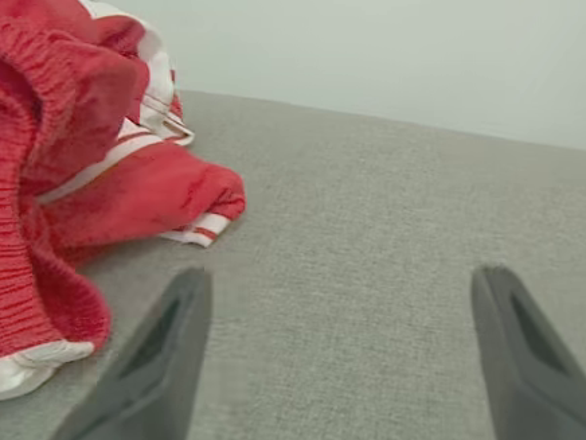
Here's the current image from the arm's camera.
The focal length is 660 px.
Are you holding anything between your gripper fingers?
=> No, nothing.
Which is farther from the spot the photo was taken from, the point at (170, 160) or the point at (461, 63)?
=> The more distant is the point at (461, 63).
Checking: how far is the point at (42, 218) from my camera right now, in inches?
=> It's 10.5 in away.
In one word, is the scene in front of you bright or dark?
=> Bright
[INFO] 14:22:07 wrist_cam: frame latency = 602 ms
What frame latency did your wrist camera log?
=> The logged frame latency was 602 ms.
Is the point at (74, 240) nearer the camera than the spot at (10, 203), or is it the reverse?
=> The spot at (10, 203) is in front.
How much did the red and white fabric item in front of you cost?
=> I can't tell its price from the photo.
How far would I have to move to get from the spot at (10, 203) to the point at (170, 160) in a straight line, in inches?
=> approx 4.4 in
